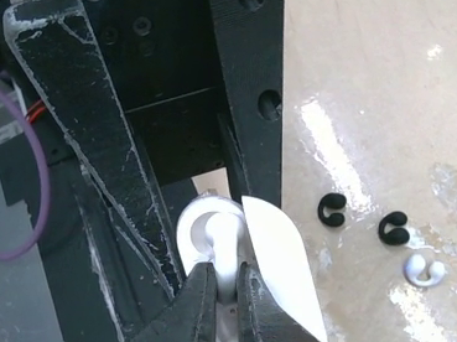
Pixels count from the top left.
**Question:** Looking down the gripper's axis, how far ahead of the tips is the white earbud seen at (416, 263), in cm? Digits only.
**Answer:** 12.4

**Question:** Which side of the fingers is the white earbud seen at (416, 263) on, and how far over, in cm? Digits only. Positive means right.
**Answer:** 13.9

